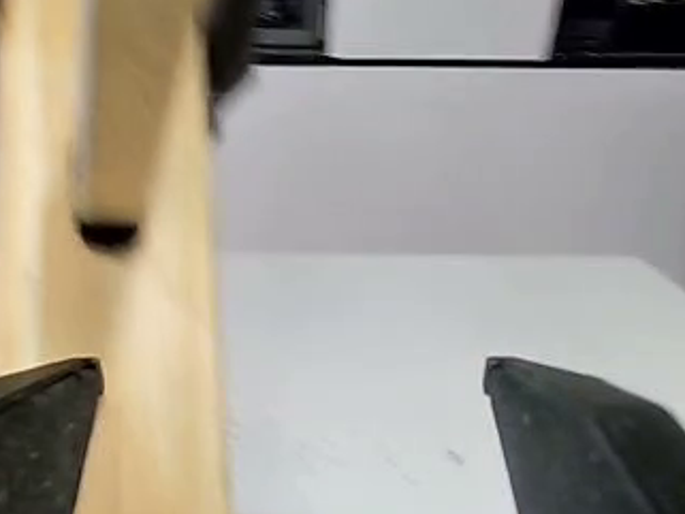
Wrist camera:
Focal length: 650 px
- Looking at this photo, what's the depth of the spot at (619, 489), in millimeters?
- 63 mm.
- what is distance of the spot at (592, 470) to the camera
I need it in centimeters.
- 6.8 cm.
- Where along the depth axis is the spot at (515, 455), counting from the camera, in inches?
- 3.5 in.
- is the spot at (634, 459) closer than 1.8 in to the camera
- No.
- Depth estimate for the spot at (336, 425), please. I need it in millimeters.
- 544 mm.
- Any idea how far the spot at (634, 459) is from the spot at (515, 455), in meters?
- 0.027 m.
